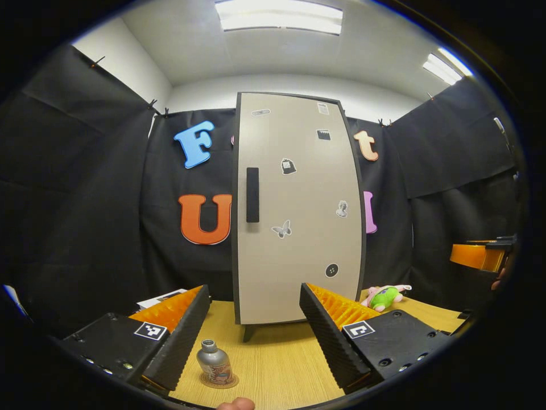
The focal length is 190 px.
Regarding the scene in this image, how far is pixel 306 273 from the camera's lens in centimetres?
45.1

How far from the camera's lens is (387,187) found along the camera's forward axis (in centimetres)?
101.0

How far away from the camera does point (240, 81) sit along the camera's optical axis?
5.064 feet

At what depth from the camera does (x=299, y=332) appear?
510 mm

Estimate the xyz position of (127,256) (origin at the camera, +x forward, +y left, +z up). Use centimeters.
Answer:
(70.3, 76.7, -31.5)

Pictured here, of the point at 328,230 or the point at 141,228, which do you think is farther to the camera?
the point at 141,228

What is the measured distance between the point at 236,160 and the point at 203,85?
6.292ft

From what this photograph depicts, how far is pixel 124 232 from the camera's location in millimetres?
716

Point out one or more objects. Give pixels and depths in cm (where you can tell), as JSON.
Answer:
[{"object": "round coaster", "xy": [230, 382]}, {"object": "cabinet", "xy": [297, 211], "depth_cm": 47.6}, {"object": "dark vertical handle", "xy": [252, 195], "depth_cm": 45.1}, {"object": "wooden table", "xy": [271, 359]}]

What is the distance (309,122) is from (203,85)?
73.26 inches

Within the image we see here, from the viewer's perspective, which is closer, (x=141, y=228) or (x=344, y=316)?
(x=344, y=316)

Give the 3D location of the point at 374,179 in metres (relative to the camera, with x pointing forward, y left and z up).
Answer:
(1.021, -0.647, 0.184)

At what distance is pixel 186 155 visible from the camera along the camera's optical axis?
96.7 cm

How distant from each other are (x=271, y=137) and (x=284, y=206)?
0.770 feet

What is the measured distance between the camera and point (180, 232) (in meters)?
0.861

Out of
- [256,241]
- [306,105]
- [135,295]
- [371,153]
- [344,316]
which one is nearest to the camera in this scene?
[344,316]

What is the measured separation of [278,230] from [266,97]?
0.496 m

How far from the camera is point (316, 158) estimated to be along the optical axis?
1.674 ft
